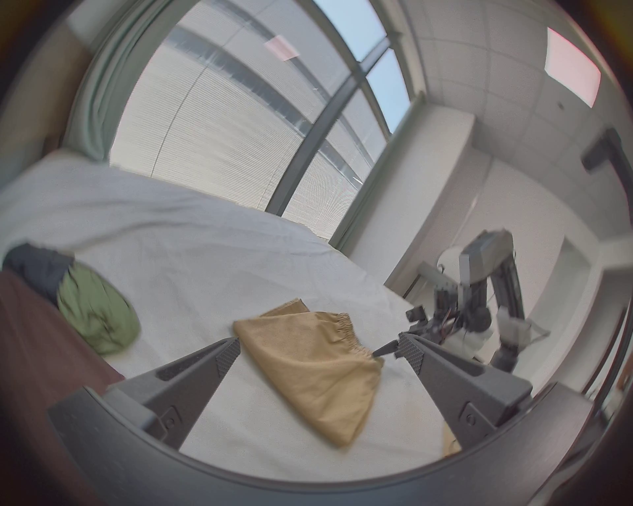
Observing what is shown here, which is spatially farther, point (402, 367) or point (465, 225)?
point (465, 225)

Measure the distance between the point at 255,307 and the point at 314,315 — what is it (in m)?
0.131

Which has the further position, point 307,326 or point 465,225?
point 465,225

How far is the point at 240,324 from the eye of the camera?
10.02 inches

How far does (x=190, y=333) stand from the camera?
210 millimetres

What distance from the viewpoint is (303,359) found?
0.259m

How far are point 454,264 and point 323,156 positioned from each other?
7.719 ft

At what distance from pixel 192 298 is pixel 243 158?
1.182 meters

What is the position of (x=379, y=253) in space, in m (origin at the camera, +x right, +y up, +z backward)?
(0.789, -0.004, -2.059)

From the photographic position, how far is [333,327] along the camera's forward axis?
1.211 feet

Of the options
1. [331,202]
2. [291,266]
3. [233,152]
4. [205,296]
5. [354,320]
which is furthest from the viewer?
[331,202]

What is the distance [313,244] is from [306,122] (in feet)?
3.578

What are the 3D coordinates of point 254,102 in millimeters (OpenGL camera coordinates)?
(-423, 1029, -891)

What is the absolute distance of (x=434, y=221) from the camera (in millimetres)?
2227

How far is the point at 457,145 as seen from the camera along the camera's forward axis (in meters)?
1.564

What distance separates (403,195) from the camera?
6.283 feet

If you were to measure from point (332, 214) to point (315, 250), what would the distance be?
1.140 metres

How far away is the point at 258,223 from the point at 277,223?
10.70 inches

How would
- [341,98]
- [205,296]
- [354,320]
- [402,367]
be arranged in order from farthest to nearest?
[341,98], [354,320], [402,367], [205,296]

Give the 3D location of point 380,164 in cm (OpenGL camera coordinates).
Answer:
(79.2, 109.8, -189.9)

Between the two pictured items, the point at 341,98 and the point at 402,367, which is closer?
the point at 402,367

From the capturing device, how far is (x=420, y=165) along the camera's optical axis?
180.4 cm

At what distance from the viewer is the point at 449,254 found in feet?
7.090
